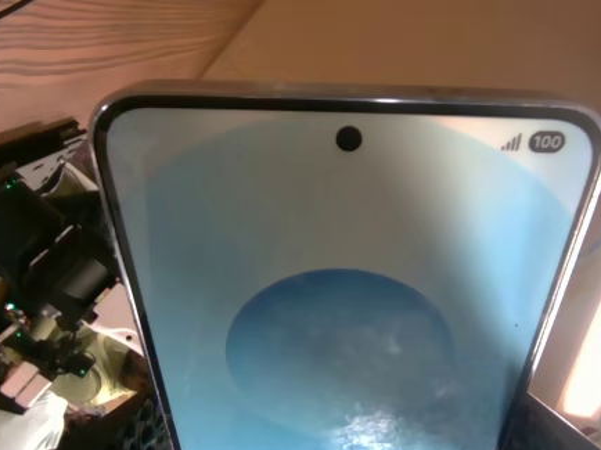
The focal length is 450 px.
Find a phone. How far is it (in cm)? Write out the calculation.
Location: (346, 220)
Endpoints: (129, 290), (561, 290)
Size in the image = 561 - 129 = 432 px
Actual size ~ 7.5 cm
Depth = focal length * actual size / size in the image = 450 * 7.5 / 432 = 7.8 cm
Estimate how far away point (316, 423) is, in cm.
9.3
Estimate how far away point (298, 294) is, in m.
0.078
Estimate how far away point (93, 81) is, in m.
0.480
